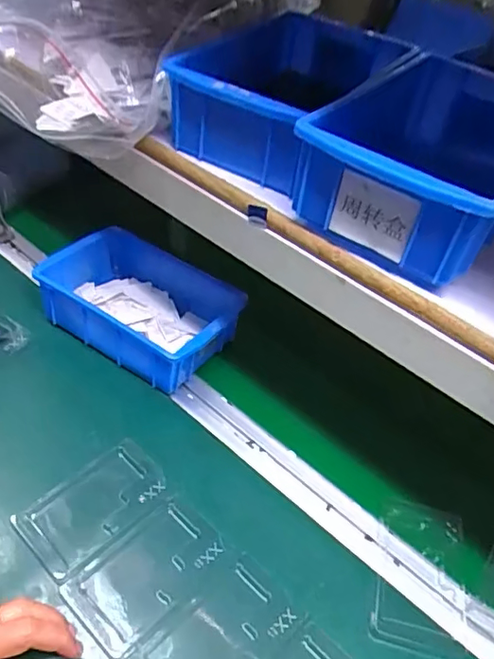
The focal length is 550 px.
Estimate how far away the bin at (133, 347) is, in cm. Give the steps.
Edges: (45, 259), (221, 351)
Real size ~ 22.1 cm
Apparent size = sqrt((221 - 45)**2 + (351 - 259)**2) = 199 px
Depth = focal length * real size / apparent size = 550 * 22.1 / 199 = 61.1 cm
